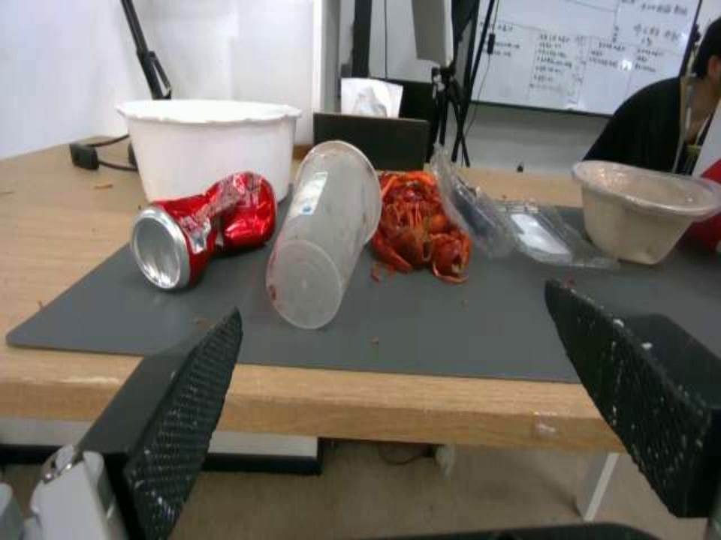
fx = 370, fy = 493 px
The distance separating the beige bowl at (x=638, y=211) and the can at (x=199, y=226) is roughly 45.5 cm.
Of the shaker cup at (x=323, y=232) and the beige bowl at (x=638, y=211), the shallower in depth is the shaker cup.
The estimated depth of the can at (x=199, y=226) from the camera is 30.7 cm.
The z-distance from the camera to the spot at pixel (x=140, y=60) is 65.8 cm.
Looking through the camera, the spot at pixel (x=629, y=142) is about 162.0 cm away.
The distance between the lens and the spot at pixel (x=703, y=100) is 144.6 cm.
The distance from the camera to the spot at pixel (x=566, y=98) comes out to 245.8 cm.
